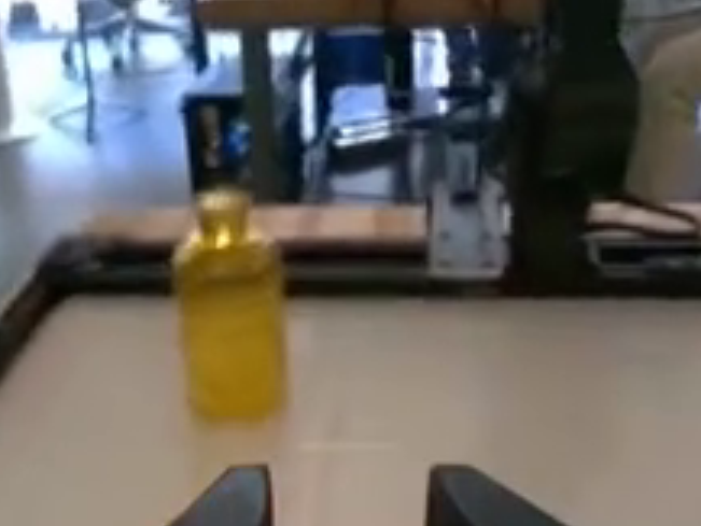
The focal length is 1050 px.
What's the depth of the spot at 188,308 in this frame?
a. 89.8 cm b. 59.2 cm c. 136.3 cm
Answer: b
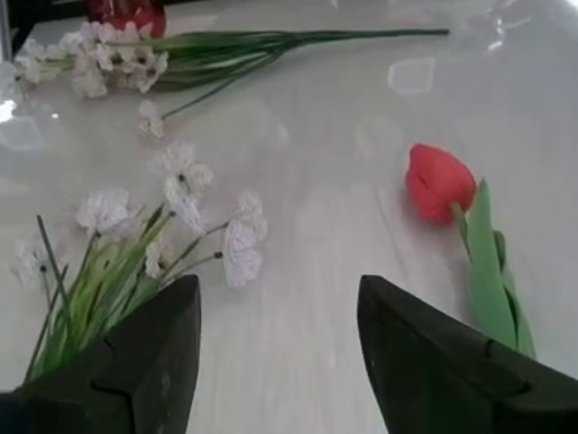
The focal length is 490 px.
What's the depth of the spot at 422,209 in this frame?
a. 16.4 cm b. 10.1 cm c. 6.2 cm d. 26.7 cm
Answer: d
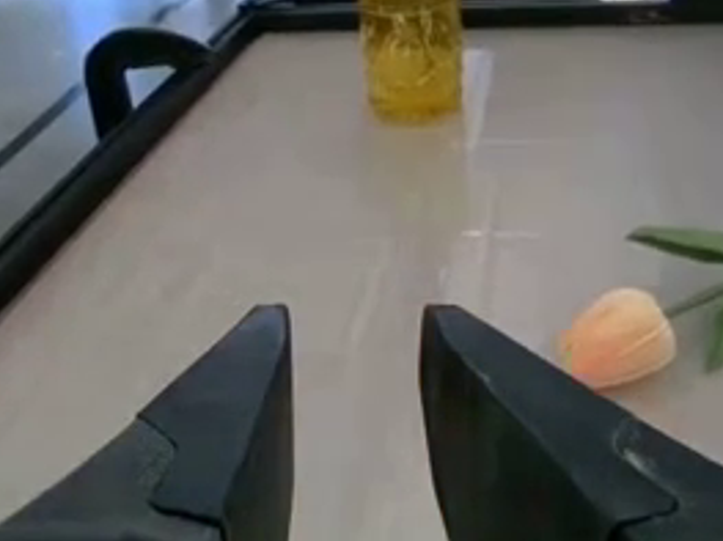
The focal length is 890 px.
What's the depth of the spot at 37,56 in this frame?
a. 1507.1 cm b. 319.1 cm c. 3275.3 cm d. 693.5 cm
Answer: b
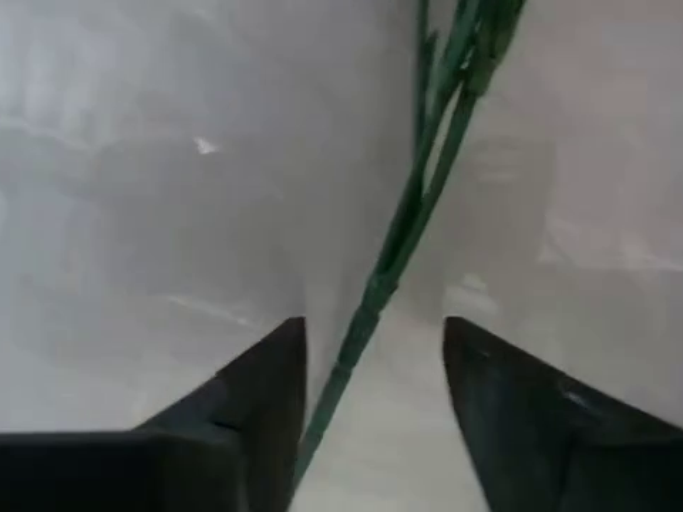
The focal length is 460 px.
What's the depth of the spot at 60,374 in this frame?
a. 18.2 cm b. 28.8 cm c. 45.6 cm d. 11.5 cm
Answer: d
